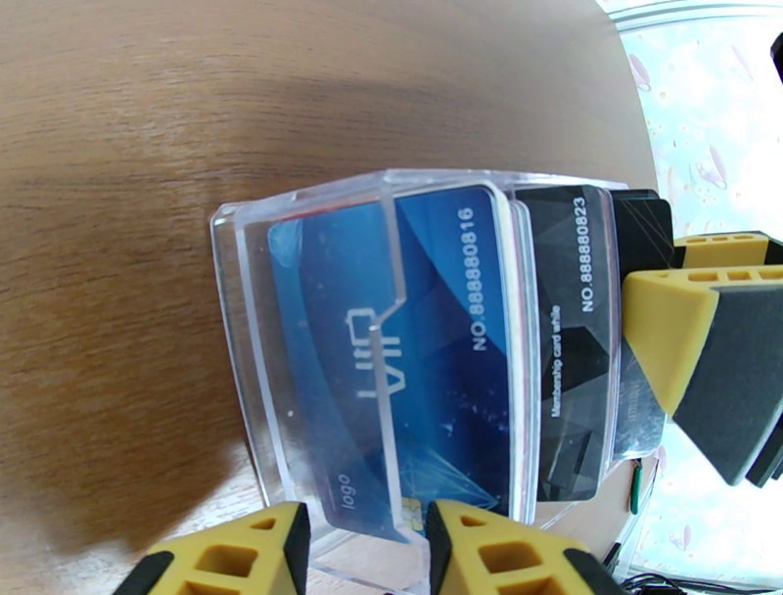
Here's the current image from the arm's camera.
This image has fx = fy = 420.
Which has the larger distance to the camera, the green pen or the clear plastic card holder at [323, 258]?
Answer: The green pen
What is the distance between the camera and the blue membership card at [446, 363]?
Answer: 3.1 inches
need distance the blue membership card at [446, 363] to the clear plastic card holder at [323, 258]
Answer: 1.3 inches
